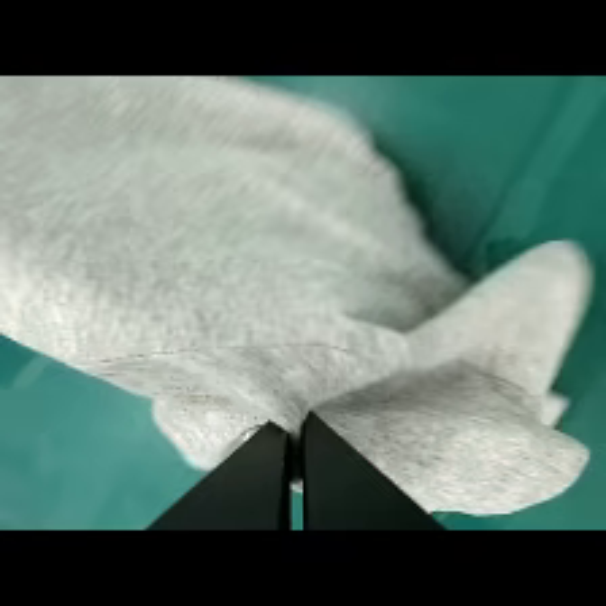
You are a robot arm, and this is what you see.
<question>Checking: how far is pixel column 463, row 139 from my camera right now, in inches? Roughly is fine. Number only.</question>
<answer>14</answer>
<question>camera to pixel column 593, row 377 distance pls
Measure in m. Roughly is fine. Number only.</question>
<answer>0.36</answer>
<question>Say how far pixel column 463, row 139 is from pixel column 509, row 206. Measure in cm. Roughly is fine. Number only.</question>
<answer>5</answer>
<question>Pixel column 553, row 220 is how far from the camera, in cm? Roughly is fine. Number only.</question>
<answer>36</answer>
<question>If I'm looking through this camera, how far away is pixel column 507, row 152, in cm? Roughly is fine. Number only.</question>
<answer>36</answer>
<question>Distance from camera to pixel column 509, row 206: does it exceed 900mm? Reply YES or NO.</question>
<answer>NO</answer>
